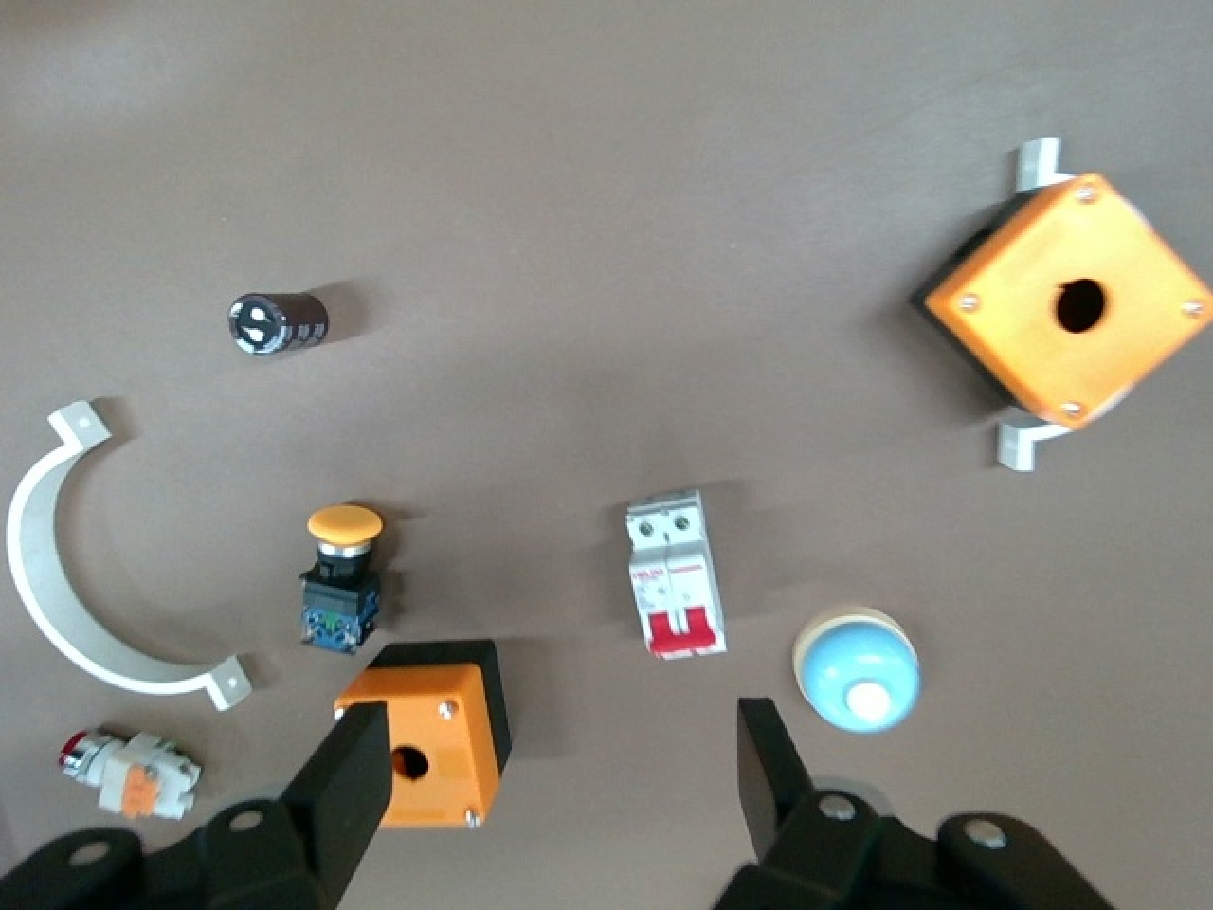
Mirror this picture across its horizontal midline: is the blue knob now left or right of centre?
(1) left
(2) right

2

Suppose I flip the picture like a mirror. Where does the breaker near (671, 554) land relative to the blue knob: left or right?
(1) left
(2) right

2

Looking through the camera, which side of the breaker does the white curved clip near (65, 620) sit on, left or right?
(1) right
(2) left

2

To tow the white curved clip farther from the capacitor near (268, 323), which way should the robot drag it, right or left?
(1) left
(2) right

1

